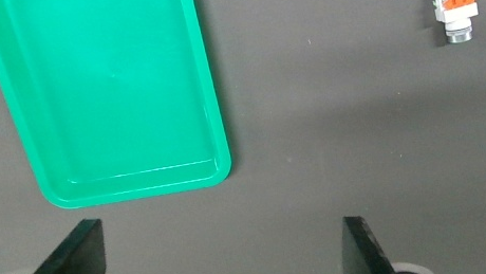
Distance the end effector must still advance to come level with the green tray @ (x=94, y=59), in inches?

Approx. 14.3 inches.

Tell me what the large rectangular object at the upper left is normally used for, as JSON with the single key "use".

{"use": "holding or carrying small items"}

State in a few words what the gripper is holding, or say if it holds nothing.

Nothing; the gripper is empty

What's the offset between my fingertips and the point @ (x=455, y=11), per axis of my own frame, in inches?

Right: 9.5 inches; up: 4.9 inches; forward: 12.1 inches.

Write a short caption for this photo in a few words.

Green tray on a grey surface

